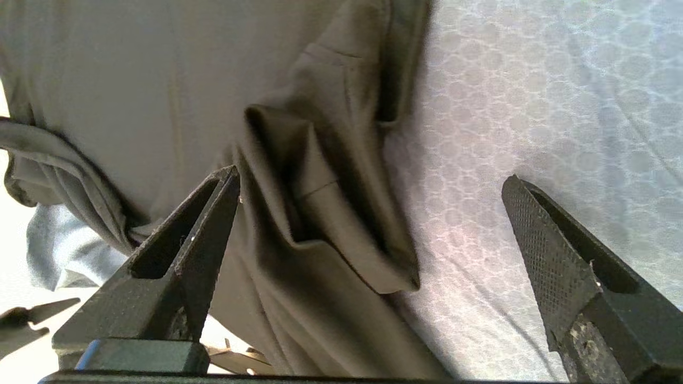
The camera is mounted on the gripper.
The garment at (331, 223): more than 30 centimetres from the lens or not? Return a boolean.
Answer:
False
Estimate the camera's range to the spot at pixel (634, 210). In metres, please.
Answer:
The camera is 0.104 metres from the spot at pixel (634, 210).
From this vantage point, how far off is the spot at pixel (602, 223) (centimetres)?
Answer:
Its depth is about 11.0 centimetres.
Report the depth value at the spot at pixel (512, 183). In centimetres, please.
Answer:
Close to 11.8 centimetres.
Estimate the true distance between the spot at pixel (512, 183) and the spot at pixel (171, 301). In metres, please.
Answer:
It's about 0.108 metres.
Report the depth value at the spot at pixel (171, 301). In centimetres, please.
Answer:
I'd say 7.1 centimetres.
